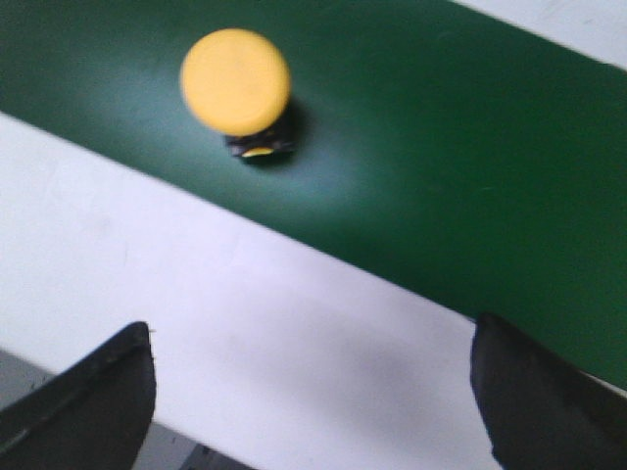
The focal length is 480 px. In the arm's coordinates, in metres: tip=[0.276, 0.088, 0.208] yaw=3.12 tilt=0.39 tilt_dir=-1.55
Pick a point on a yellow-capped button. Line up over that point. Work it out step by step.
Yellow-capped button: pixel (233, 70)
Spot straight below the gripper: (325, 284)
Error right in the image ≈ -0.031 m
Error up in the image ≈ 0.088 m
Image right, in the arm's axes = (cos(yaw), sin(yaw)) = (cos(3.12), sin(3.12)) = (-1.000, 0.022)
Image up, in the arm's axes = (-sin(yaw), cos(yaw)) = (-0.022, -1.000)
Move = error right · image right + error up · image up = -0.031 · (-1.000, 0.022) + 0.088 · (-0.022, -1.000) = (0.029, -0.089) m
Goal = tip + move = (0.276, 0.088) + (0.029, -0.089) = (0.305, -0.001) m
Length of the move = √(0.029² + (-0.089)²) = 0.094 m
Already lined up (within 0.02 m)? 0.094 ≥ 0.02, so no
